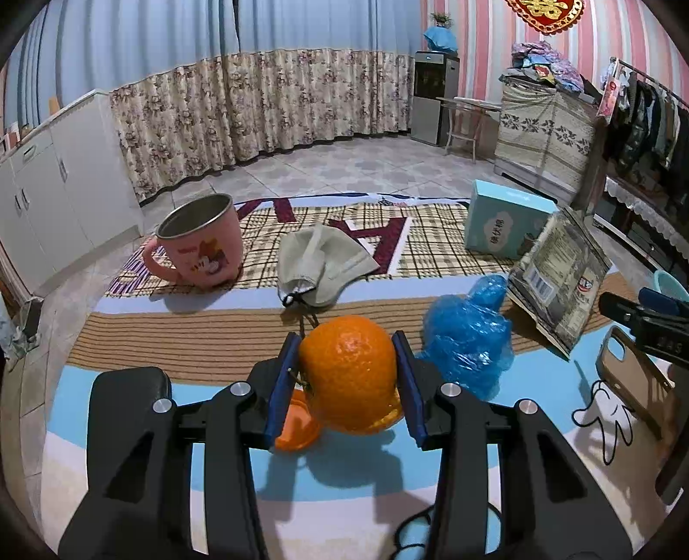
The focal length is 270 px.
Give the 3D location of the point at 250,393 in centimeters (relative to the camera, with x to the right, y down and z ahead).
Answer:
(-2.8, 3.4, 7.1)

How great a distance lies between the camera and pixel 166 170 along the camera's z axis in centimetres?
157.5

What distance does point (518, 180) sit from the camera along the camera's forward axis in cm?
169.7

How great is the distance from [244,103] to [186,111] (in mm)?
461

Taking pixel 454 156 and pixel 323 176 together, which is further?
pixel 454 156

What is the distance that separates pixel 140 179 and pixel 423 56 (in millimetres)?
2733

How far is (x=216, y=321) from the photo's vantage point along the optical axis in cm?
20.6

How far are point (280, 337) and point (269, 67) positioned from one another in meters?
2.235

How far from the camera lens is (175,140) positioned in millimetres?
1486

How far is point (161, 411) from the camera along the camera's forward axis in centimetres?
5.8

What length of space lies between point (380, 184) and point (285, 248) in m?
1.472

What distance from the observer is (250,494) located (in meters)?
0.041

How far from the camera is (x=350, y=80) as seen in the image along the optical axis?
1.978 m

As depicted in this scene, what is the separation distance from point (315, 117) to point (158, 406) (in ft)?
8.239

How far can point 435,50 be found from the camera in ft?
5.873

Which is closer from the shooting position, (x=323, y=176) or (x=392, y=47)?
(x=323, y=176)

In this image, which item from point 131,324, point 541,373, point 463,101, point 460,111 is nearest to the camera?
point 541,373

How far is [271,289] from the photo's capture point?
233mm

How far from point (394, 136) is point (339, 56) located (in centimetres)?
109.5

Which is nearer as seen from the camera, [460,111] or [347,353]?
[347,353]

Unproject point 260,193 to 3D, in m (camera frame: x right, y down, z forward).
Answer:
(-0.511, -0.519, 1.512)

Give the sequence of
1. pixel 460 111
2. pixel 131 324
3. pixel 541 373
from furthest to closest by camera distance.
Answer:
pixel 460 111 > pixel 131 324 > pixel 541 373

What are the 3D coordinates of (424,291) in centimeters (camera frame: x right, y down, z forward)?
(7.0, 1.0, 23.0)
